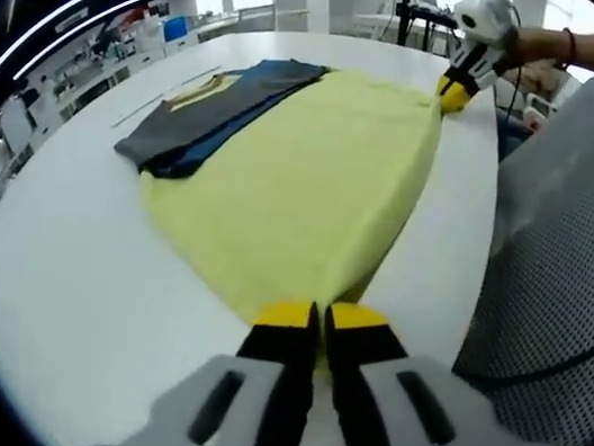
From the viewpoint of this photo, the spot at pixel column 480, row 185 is 17.2 cm away.
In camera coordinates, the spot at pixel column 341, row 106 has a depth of 26.6 cm.
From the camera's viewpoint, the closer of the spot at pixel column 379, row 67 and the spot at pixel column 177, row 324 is the spot at pixel column 177, row 324.
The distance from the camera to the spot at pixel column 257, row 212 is 17.8 cm.
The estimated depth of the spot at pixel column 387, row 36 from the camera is 172.2 cm.
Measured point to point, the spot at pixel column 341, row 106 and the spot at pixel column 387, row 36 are 241.1 cm apart.
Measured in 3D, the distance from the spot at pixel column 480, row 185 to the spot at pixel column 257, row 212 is 20.4 cm.
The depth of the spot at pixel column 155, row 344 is 12.1 cm.
